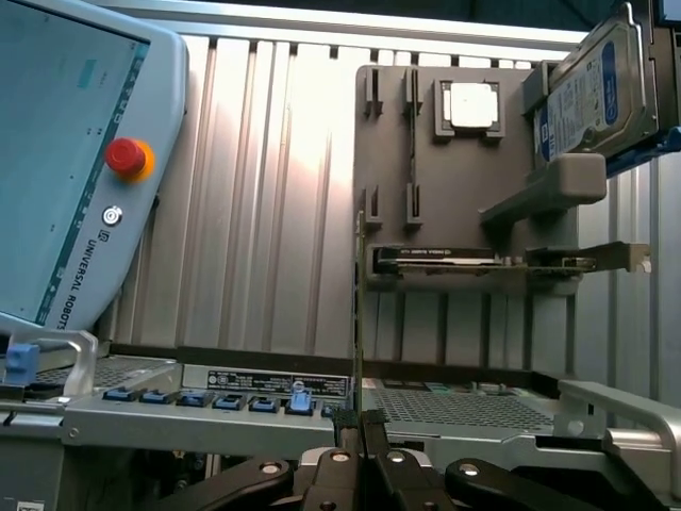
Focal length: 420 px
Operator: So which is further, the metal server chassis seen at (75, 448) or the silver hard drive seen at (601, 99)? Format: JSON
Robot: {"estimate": "silver hard drive"}
